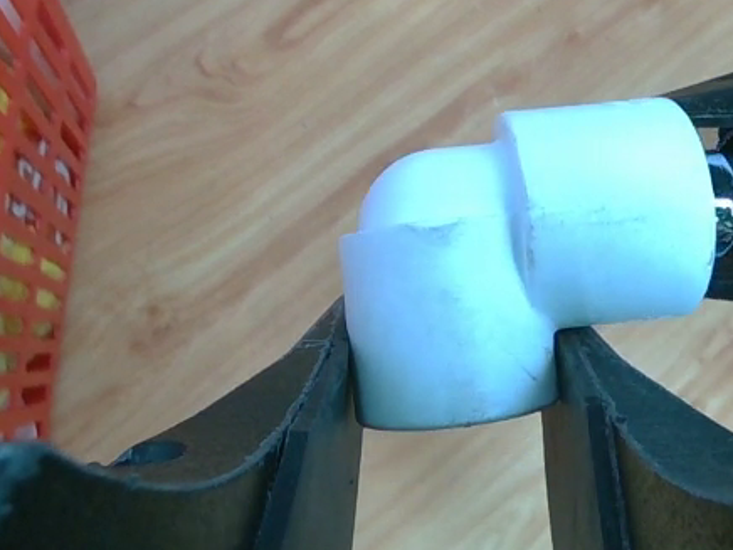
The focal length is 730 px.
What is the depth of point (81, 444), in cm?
34.7
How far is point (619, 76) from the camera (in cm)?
42.7
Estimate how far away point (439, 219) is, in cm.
10.8
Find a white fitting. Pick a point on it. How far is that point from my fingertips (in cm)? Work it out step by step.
Where the fingertips would meet: pixel (456, 312), depth ≈ 14.9 cm
White fitting: pixel (532, 236), depth ≈ 10.6 cm
Ahead = object depth - fingertip depth = 10.6 - 14.9 = -4.3 cm
Right of the fingertips ≈ 1.1 cm
Down from the fingertips ≈ -1.6 cm
Straight-line distance = √(ahead² + right² + down²) = √((-4.3)² + 1.1² + (-1.6)²) = 4.7 cm
